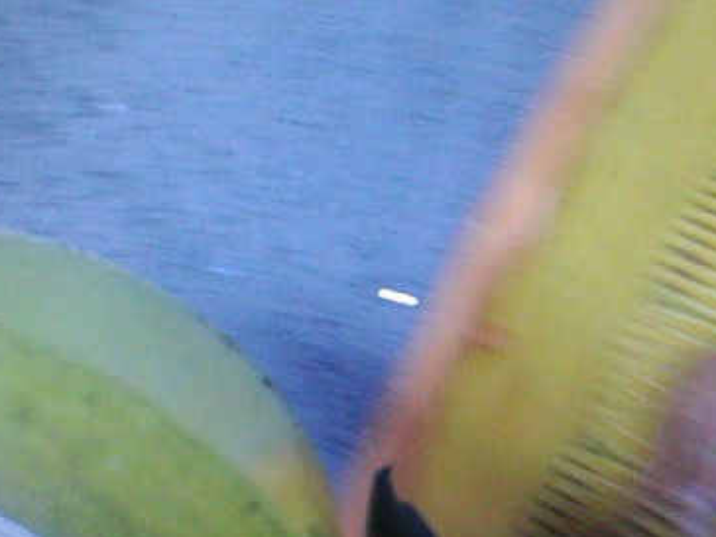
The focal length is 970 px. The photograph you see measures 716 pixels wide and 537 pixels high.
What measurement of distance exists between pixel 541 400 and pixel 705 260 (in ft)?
0.239

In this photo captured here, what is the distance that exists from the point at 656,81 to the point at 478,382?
0.298 ft

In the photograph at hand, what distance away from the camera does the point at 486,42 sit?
1.032 ft

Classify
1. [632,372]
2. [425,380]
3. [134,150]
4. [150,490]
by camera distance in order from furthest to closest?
[134,150]
[632,372]
[425,380]
[150,490]

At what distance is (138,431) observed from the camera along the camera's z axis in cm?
7.7

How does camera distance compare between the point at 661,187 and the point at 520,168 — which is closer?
the point at 520,168

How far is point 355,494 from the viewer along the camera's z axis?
0.692 feet

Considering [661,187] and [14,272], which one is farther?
[661,187]

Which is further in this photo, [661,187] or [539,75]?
[539,75]

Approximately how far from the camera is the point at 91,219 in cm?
28.7

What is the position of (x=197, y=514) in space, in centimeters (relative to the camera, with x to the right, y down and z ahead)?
(-1.3, 2.0, 7.9)

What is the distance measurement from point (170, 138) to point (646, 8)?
13.8 centimetres

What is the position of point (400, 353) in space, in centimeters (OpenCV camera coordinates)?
(1.2, 2.5, 28.3)

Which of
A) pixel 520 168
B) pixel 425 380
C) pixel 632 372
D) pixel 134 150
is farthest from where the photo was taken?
pixel 134 150

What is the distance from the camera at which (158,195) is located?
0.956 ft

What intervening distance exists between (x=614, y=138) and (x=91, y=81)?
157mm

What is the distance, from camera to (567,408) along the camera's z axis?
0.261 meters

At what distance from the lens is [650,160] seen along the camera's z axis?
0.266 m

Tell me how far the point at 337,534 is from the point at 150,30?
0.240 metres

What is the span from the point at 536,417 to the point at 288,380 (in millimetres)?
71

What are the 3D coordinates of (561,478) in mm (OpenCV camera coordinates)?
(53, 55, 258)

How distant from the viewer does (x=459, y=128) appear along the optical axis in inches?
12.01

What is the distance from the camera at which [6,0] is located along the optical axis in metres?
0.307
